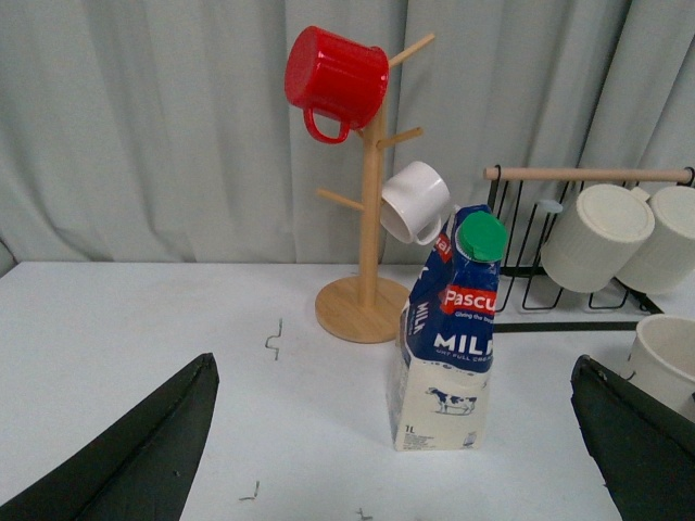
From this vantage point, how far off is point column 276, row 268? approx. 62.5 cm
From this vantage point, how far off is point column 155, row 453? approx. 7.4 cm
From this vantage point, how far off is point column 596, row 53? approx. 47.5 cm
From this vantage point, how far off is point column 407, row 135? approx. 38.3 cm
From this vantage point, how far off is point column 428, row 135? approx. 50.7 cm
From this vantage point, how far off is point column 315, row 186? approx. 54.3 cm
